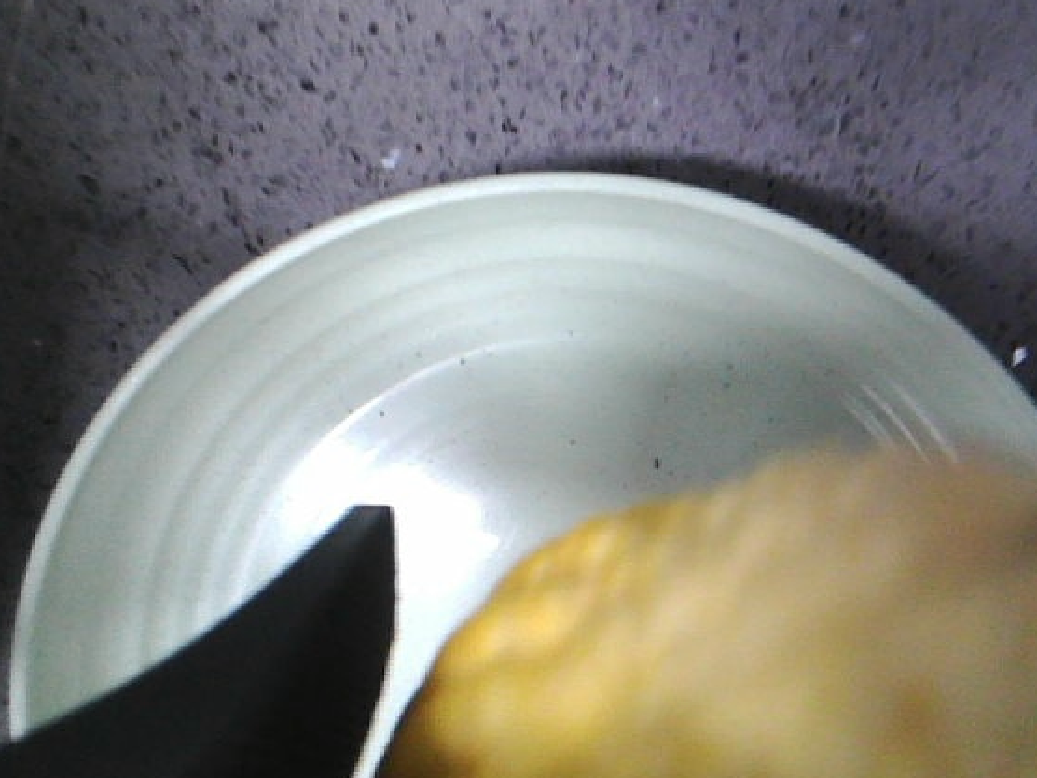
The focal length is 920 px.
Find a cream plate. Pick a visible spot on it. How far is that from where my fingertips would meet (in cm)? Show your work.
Where the fingertips would meet: at (591, 574), depth ~ 12.0 cm
Cream plate: at (502, 359), depth ~ 17.8 cm
Ahead = object depth - fingertip depth = 17.8 - 12.0 = 5.8 cm
Right of the fingertips ~ -1.7 cm
Down from the fingertips ~ -2.7 cm
Straight-line distance = sqrt(ahead**2 + right**2 + down**2) = sqrt(5.8**2 + (-1.7)**2 + (-2.7)**2) = 6.6 cm
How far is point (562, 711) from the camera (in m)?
0.086
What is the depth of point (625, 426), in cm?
18.0
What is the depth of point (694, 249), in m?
0.163
